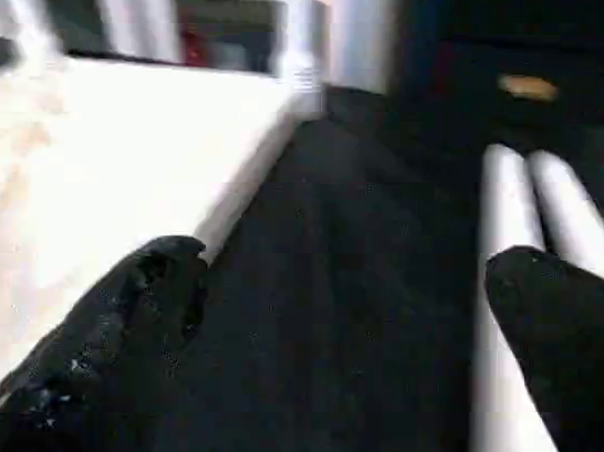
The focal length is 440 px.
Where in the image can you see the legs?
[507, 239]

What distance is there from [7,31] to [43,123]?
52.5cm

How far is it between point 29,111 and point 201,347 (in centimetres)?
42.9

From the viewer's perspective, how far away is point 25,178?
0.387 metres

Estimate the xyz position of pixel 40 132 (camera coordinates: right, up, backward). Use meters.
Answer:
(-0.279, 0.101, -0.469)

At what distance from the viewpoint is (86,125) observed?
19.02 inches

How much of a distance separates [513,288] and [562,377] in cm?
1.8

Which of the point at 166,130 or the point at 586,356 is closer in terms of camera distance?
the point at 586,356

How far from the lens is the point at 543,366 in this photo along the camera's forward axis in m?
0.075

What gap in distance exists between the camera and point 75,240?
313 mm

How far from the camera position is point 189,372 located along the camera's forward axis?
0.757ft

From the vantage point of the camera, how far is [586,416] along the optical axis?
67 mm

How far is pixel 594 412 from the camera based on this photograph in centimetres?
6.6

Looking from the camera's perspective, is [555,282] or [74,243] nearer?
[555,282]

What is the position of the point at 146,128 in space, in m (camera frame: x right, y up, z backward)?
(-0.167, 0.105, -0.472)

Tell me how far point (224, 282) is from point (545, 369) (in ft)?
0.767

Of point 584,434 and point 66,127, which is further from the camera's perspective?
point 66,127

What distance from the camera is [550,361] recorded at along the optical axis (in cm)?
7.4
